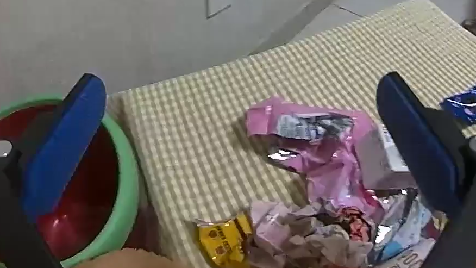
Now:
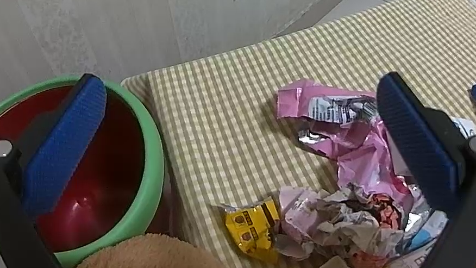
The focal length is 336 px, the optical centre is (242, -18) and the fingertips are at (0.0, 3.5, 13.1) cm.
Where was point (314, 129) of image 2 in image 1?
[284, 145]
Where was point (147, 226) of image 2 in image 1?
[124, 240]
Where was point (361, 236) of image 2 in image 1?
[330, 248]
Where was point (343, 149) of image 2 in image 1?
[313, 164]
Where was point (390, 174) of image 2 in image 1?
[360, 188]
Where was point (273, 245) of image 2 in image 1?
[246, 258]
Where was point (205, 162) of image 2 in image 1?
[179, 179]
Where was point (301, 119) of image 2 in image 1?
[271, 136]
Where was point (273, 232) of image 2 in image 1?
[246, 245]
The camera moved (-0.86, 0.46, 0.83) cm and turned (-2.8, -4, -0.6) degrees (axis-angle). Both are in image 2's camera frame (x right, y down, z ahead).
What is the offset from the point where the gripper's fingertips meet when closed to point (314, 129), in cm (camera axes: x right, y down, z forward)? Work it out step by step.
Same point in image 1: (284, 145)
Lens distortion: too large to triangulate
Depth ≈ 30.9 cm
Right of the camera ≈ 7.2 cm
Down from the camera ≈ 14.7 cm
From the fingertips = (right, down, depth) - fingertips = (7.2, 14.7, 30.9) - (0.0, 3.5, 13.1) = (7.2, 11.2, 17.8) cm
Is that point where the fingertips would close? no
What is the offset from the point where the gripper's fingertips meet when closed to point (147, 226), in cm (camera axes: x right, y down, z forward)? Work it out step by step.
Same point in image 1: (124, 240)
Lens distortion: too large to triangulate
Depth ≈ 23.4 cm
Right of the camera ≈ -8.6 cm
Down from the camera ≈ 21.9 cm
From the fingertips = (right, down, depth) - fingertips = (-8.6, 21.9, 23.4) - (0.0, 3.5, 13.1) = (-8.6, 18.4, 10.3) cm
Is that point where the fingertips would close? no
